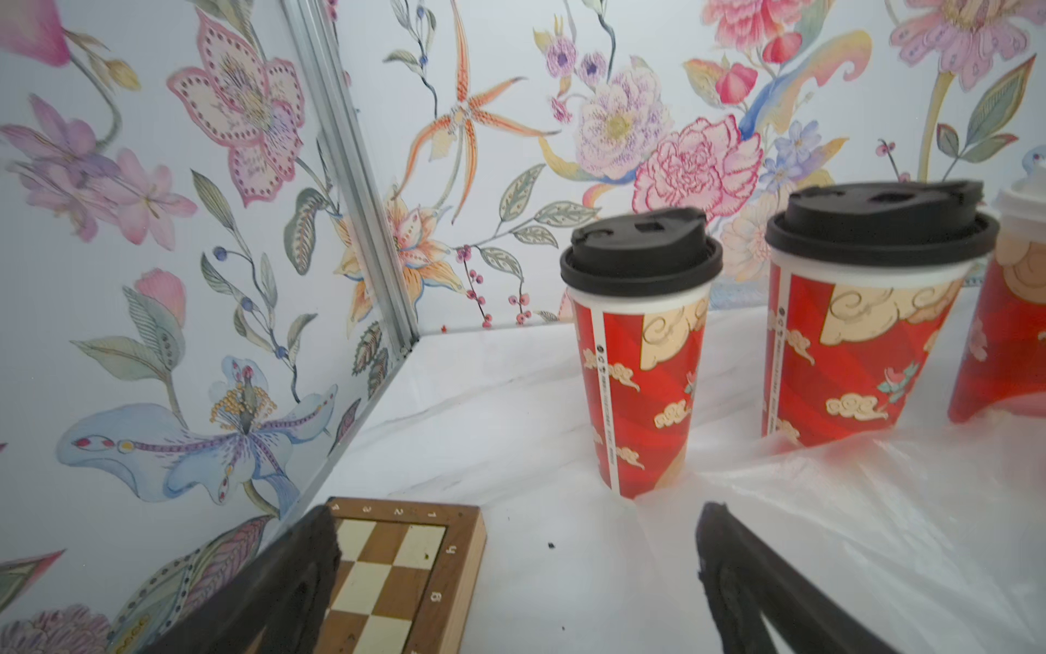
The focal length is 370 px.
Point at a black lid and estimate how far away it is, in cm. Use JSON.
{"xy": [651, 253], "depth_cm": 17.7}
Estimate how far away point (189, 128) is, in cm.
32.2
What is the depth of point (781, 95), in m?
0.430
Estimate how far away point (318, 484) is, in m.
0.374
